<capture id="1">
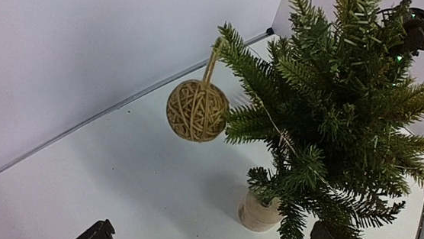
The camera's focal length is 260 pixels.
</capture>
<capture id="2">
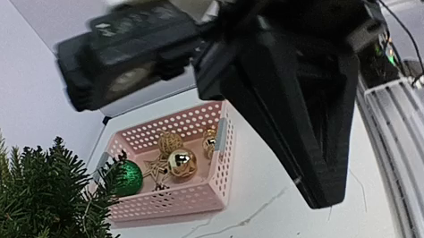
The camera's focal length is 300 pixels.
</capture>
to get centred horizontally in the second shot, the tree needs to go right.
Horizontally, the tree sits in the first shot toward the right.
